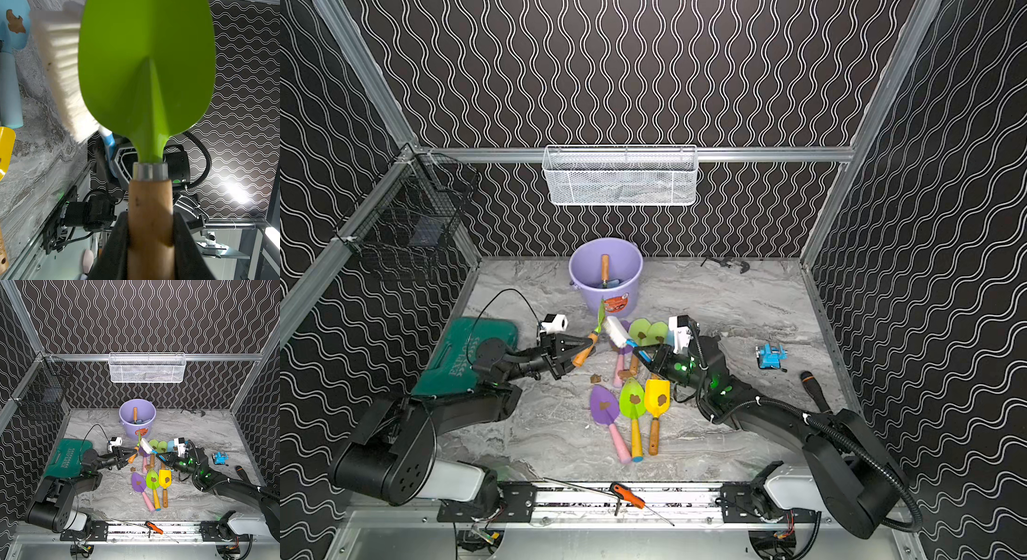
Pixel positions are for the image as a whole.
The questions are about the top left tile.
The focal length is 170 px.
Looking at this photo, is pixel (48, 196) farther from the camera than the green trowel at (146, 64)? Yep
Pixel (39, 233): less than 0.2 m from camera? Nope
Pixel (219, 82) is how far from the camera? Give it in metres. 0.727 m, roughly.
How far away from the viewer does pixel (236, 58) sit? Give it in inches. About 27.8 in from the camera.
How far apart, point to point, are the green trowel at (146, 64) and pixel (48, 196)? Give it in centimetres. Around 45.8 cm, point to point.
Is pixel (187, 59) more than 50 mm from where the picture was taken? Yep
